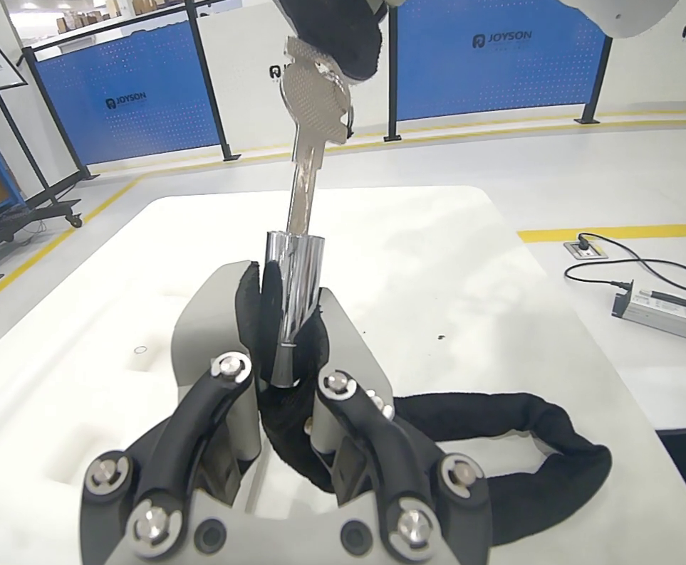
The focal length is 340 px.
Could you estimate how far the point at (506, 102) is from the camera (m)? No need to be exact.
The point at (506, 102) sits about 2.78 m away.
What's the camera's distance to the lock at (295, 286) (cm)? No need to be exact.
It's about 12 cm away.
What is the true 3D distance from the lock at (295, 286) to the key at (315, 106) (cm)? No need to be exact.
~6 cm
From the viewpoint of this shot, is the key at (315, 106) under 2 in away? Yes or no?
No.
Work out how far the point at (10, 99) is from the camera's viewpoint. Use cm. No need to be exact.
It's roughly 227 cm from the lens.
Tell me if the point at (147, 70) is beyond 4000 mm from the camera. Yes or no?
No.
